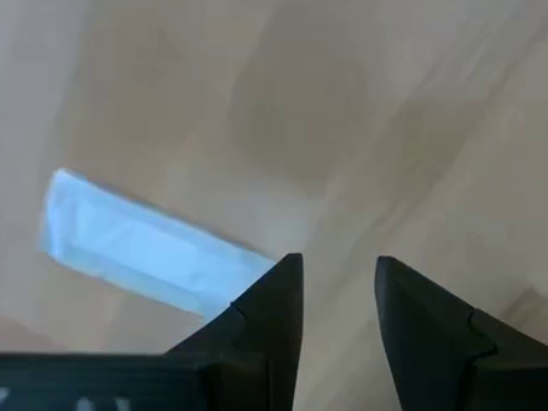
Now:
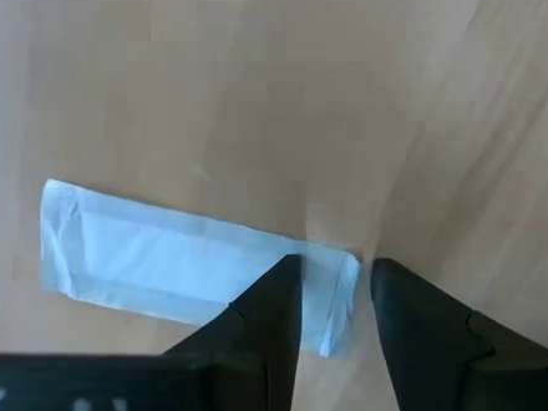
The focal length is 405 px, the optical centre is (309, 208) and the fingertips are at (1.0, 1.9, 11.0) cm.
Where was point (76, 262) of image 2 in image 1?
[68, 235]
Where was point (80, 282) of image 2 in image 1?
[67, 250]
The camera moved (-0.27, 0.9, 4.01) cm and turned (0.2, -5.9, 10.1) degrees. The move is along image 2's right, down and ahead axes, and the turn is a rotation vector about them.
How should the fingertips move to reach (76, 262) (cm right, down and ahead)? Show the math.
Same point in image 1: (68, 235)
Lens distortion: small
With the camera's turn undone = (68, 235) rotated by (-0.2, 5.9, -10.1) degrees = (129, 271)
Shift in x = 129 - 76 = 53 px
Pixels from centre = 129 - 309 = -180 px
Depth = (focal length * move right - pixels from centre * move ahead) / shift = (405 * (-0.27) - (-180) * 4.01) / 53 = (-109.35 - (-721.8)) / 53 = 612.45 / 53 = 11.6 cm
Right of the camera = (x - centre x) * depth / focal length = (76 - 309) * 11.6 / 405 = -6.7 cm
Down from the camera = (y - centre y) * depth / focal length = (262 - 208) * 11.6 / 405 = 1.5 cm
Offset = (right, down, depth) - fingertips = (-6.7, 1.5, 11.6) - (1.0, 1.9, 11.0) = (-7.7, -0.4, 0.6) cm
Would the fingertips close on that exact spot? no
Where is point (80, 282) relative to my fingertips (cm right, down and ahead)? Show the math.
Same point in image 1: (67, 250)
Lens distortion: small
With the camera's turn undone = (67, 250) rotated by (-0.2, 5.9, -10.1) degrees = (131, 285)
Shift in x = 131 - 80 = 51 px
Pixels from centre = 131 - 309 = -178 px
Depth = (focal length * move right - pixels from centre * move ahead) / shift = (405 * (-0.27) - (-178) * 4.01) / 51 = (-109.35 - (-713.78)) / 51 = 604.43 / 51 = 11.9 cm
Right of the camera = (x - centre x) * depth / focal length = (80 - 309) * 11.9 / 405 = -6.7 cm
Down from the camera = (y - centre y) * depth / focal length = (282 - 208) * 11.9 / 405 = 2.2 cm
Offset = (right, down, depth) - fingertips = (-6.7, 2.2, 11.9) - (1.0, 1.9, 11.0) = (-7.7, 0.3, 0.9) cm
Would the fingertips close on that exact spot? no
